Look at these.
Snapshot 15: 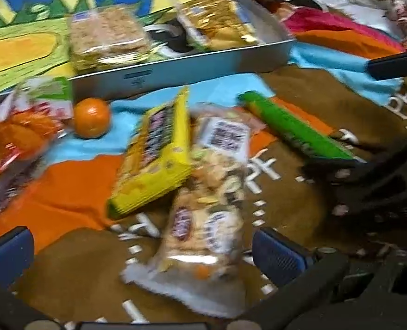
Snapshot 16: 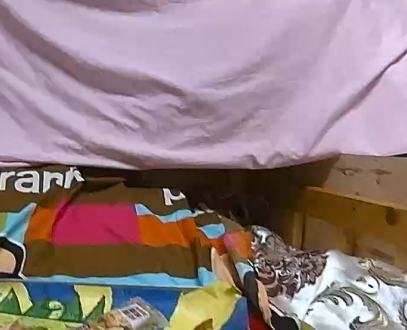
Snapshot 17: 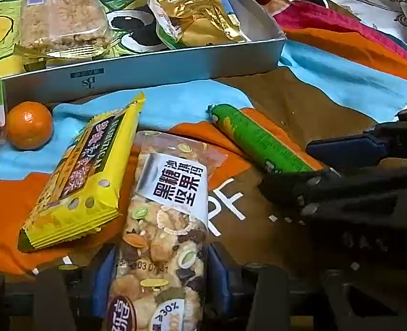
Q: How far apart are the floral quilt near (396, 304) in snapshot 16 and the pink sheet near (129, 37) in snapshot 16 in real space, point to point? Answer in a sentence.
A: distance from the floral quilt near (396, 304) in snapshot 16 to the pink sheet near (129, 37) in snapshot 16 is roughly 68.4cm
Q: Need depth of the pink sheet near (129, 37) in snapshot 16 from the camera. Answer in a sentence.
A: Along the camera's viewing axis, the pink sheet near (129, 37) in snapshot 16 is 87.0cm out.
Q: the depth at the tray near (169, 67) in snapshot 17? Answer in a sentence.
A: The camera sees the tray near (169, 67) in snapshot 17 at a depth of 25.6cm.
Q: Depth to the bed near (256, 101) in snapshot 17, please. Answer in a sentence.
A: From where the picture was taken, the bed near (256, 101) in snapshot 17 is about 25.2cm away.
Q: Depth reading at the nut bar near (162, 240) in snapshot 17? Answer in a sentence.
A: Looking through the camera, the nut bar near (162, 240) in snapshot 17 is about 13.4cm away.
